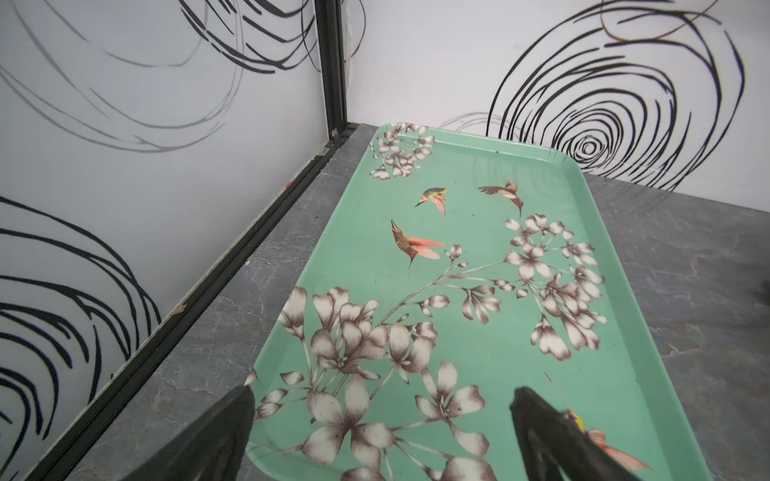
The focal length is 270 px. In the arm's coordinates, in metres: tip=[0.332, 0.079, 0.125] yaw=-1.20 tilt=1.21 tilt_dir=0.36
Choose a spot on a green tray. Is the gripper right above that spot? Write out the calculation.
Green tray: pixel (445, 333)
Going straight down, the gripper lands at: (372, 452)
Offset right in the picture: about 0.062 m
Offset up in the picture: about 0.079 m
Picture right, in the arm's axes = (cos(yaw), sin(yaw)) = (cos(-1.20), sin(-1.20)) = (0.362, -0.932)
Picture up, in the arm's axes = (-sin(yaw), cos(yaw)) = (0.932, 0.362)
Move = offset right * picture right + offset up * picture up = 0.062 * (0.362, -0.932) + 0.079 * (0.932, 0.362) = (0.096, -0.029) m
Goal = tip + move = (0.332, 0.079) + (0.096, -0.029) = (0.428, 0.050) m
Length of the move = sqrt(0.096^2 + (-0.029)^2) = 0.100 m
Lined up (within 0.02 m)? 0.100 >= 0.02, so no
